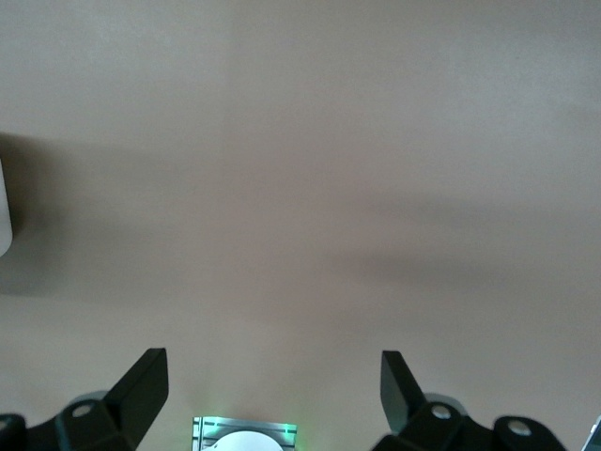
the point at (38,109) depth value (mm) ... 497
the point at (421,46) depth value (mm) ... 482
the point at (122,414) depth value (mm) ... 113
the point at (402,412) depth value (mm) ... 118
